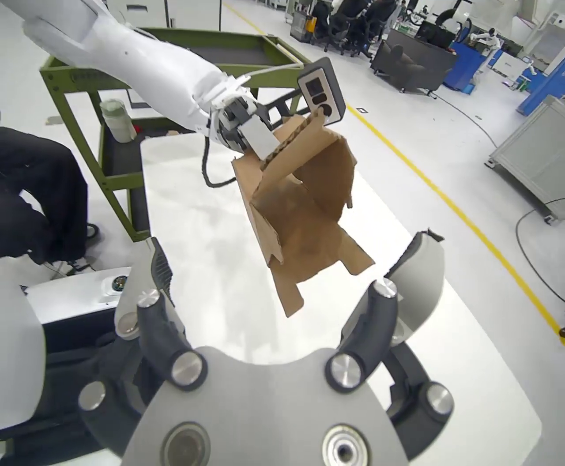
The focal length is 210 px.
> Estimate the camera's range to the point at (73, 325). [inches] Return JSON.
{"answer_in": 20.8}
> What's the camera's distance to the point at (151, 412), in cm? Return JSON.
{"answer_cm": 4.9}
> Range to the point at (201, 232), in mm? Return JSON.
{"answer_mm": 458}
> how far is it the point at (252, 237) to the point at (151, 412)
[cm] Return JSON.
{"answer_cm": 41.9}
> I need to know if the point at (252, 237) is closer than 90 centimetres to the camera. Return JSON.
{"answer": true}
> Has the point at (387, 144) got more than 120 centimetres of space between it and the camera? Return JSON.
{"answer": true}
